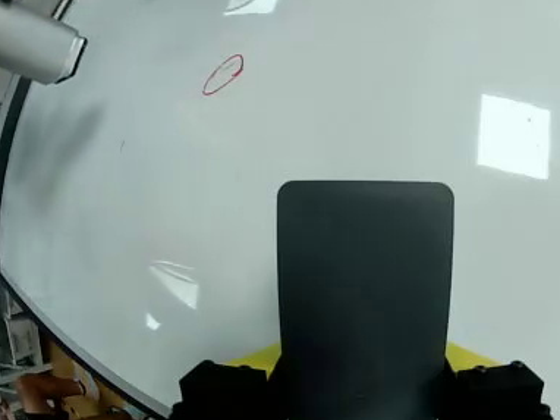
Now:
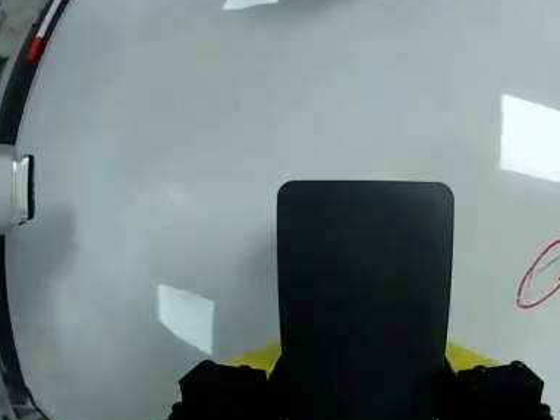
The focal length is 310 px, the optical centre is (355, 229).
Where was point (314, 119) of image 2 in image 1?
[147, 36]
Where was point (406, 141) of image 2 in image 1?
[174, 33]
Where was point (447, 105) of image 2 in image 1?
[196, 13]
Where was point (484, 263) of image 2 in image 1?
[189, 74]
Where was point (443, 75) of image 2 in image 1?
[200, 1]
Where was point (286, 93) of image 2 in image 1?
[142, 29]
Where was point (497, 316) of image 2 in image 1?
[191, 100]
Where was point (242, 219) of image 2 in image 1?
[113, 83]
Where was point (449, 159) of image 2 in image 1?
[188, 34]
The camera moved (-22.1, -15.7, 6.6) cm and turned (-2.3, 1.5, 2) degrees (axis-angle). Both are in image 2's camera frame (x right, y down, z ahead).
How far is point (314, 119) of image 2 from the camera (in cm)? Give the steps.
Same point in image 1: (147, 36)
Lens distortion: too large to triangulate
Estimated depth ≈ 15.2 cm
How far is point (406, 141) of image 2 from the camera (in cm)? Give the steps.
Same point in image 1: (174, 33)
Lens distortion: too large to triangulate
Estimated depth ≈ 14.8 cm
